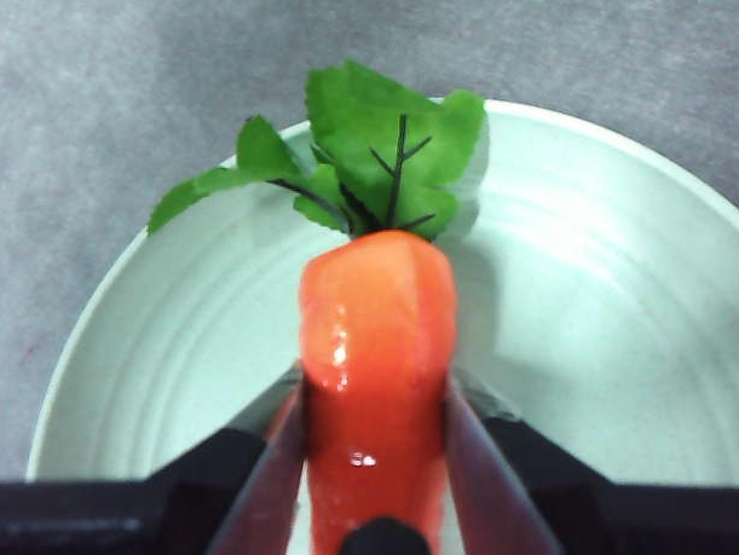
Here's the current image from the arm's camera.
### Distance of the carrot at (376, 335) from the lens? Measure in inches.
Somewhere near 4.7 inches.

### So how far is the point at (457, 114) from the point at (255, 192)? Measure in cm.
I'd say 6.8 centimeters.

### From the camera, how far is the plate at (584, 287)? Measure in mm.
Depth: 147 millimeters.

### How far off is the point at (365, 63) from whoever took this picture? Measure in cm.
18.5 centimeters or so.

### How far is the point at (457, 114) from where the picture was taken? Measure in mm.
It's roughly 141 millimeters from the lens.

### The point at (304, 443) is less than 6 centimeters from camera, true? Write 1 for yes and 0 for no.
0

